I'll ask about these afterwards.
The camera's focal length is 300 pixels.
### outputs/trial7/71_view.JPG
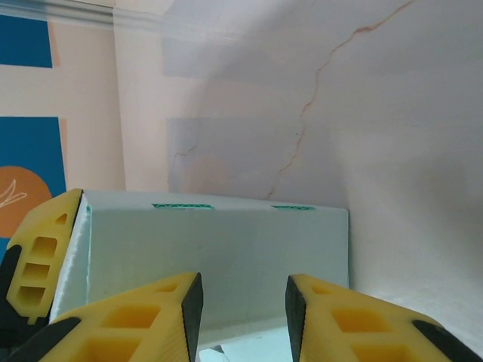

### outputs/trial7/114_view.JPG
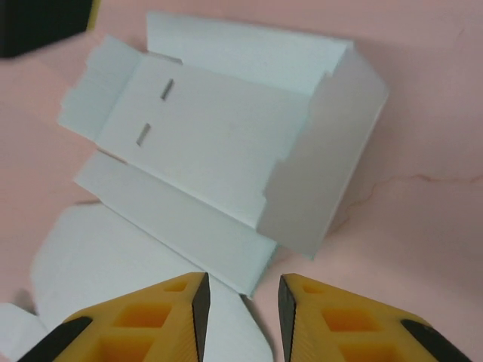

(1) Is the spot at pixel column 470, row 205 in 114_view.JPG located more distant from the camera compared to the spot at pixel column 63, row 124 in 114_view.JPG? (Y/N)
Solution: N.
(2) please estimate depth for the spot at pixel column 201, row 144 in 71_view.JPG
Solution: The spot at pixel column 201, row 144 in 71_view.JPG is at a depth of 26.6 cm.
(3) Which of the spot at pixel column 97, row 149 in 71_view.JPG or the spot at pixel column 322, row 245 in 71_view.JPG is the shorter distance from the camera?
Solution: Looking at the spot at pixel column 97, row 149 in 71_view.JPG and the spot at pixel column 322, row 245 in 71_view.JPG, the camera sits closer to the spot at pixel column 322, row 245 in 71_view.JPG.
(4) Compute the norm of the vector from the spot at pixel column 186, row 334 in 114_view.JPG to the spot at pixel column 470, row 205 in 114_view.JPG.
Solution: Taking depth into account, the spot at pixel column 186, row 334 in 114_view.JPG and the spot at pixel column 470, row 205 in 114_view.JPG are 17.0 cm apart.
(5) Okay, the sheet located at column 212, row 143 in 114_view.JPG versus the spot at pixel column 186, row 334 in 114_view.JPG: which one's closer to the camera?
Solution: Between the sheet located at column 212, row 143 in 114_view.JPG and the spot at pixel column 186, row 334 in 114_view.JPG, the one that comes first in depth is the spot at pixel column 186, row 334 in 114_view.JPG.
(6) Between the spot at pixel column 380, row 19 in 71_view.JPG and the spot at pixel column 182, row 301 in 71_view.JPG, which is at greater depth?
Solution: Of the spot at pixel column 380, row 19 in 71_view.JPG and the spot at pixel column 182, row 301 in 71_view.JPG, the one farther from the camera is the spot at pixel column 380, row 19 in 71_view.JPG.
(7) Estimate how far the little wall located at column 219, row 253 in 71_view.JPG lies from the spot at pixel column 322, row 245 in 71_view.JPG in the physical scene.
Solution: The distance from the spot at pixel column 322, row 245 in 71_view.JPG to the little wall located at column 219, row 253 in 71_view.JPG is 4.6 cm.
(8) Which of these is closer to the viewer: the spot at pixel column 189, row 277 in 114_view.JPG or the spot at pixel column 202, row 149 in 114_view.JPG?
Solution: Of the spot at pixel column 189, row 277 in 114_view.JPG and the spot at pixel column 202, row 149 in 114_view.JPG, the one in front from the camera's view is the spot at pixel column 189, row 277 in 114_view.JPG.
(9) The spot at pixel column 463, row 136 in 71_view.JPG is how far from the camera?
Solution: The z-distance from the camera to the spot at pixel column 463, row 136 in 71_view.JPG is 8.7 cm.
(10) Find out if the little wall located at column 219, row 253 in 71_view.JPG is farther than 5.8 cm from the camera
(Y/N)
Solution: Y.
